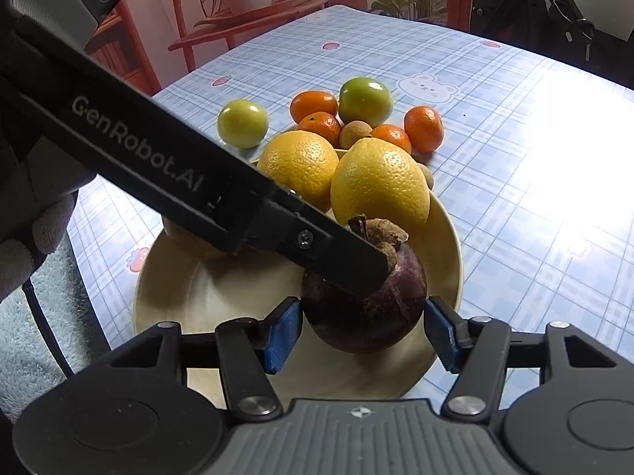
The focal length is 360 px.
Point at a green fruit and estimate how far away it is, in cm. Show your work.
Pixel: (364, 99)
Opposite edges: (339, 98), (392, 105)
Span in the image = √((392 − 339)² + (105 − 98)²) = 53 px
Real span ≈ 4.6 cm
Depth = focal length × real span ÷ span in the image = 360 × 4.6 ÷ 53 = 31.2 cm
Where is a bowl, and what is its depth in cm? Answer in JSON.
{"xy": [178, 287], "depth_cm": 20.5}
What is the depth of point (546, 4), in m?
0.911
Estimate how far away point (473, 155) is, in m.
0.281
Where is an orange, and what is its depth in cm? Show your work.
Pixel: (423, 125)
Opposite edges: (415, 107), (435, 149)
Span in the image = √((435 − 415)² + (149 − 107)²) = 47 px
Real span ≈ 3.7 cm
Depth = focal length × real span ÷ span in the image = 360 × 3.7 ÷ 47 = 28.3 cm
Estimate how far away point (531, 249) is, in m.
0.213
